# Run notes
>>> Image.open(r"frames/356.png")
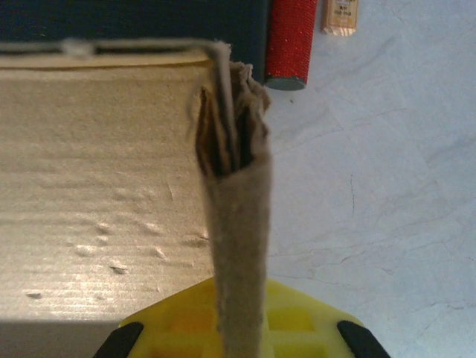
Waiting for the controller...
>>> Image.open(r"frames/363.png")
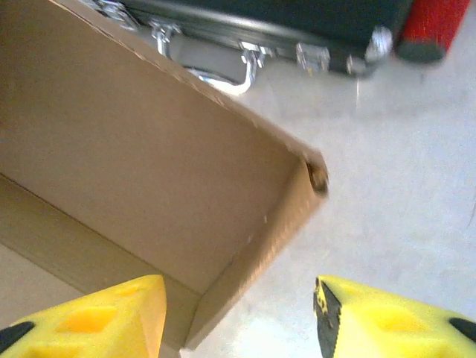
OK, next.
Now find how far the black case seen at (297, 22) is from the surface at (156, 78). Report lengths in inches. Roughly 4.8 inches.
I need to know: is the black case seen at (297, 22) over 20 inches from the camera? No.
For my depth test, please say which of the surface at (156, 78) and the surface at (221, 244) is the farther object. The surface at (221, 244).
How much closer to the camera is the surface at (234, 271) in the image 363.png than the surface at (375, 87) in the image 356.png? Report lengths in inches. 4.4 inches.
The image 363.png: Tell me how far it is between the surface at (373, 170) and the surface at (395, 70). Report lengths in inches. Roughly 3.6 inches.
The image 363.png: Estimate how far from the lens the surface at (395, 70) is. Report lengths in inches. Roughly 10.1 inches.
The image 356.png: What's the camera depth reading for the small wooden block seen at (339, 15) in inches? Roughly 10.4 inches.
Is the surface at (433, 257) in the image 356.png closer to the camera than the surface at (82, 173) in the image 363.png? No.
